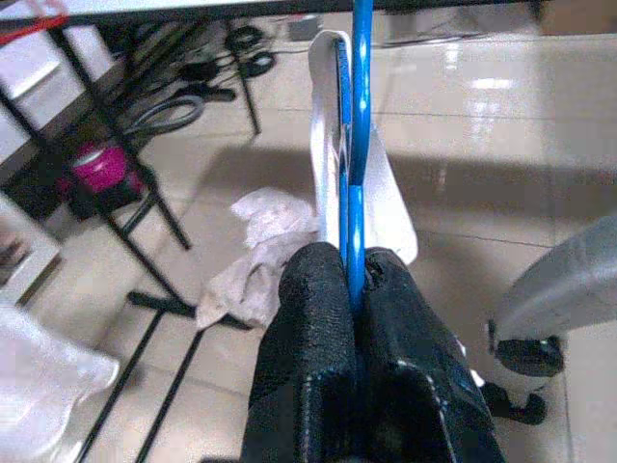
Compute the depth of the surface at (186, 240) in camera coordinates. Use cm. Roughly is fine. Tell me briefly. Depth: 112 centimeters.
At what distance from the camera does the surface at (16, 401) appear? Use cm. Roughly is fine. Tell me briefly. Its depth is about 56 centimeters.
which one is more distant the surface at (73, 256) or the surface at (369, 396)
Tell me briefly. the surface at (73, 256)
